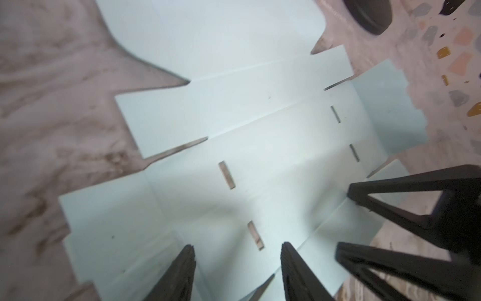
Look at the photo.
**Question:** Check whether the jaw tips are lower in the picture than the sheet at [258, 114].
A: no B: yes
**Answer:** B

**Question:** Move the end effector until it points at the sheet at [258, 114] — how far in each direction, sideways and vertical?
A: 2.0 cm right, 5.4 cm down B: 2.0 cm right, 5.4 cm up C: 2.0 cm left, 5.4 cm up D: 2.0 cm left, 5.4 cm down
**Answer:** B

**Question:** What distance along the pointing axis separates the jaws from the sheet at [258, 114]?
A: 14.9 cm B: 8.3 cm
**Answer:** B

